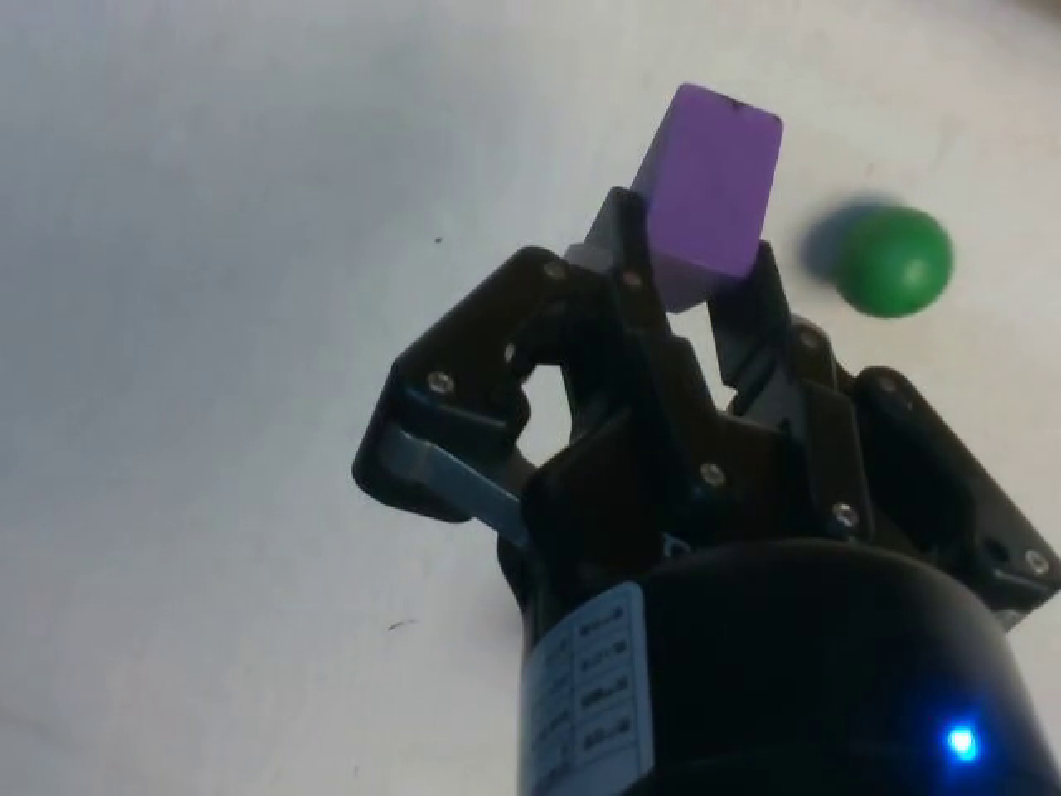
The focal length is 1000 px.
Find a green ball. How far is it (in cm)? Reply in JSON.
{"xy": [897, 256], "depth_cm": 38.0}
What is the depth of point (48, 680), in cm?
52.6
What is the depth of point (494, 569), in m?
0.500
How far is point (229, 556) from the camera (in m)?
0.484
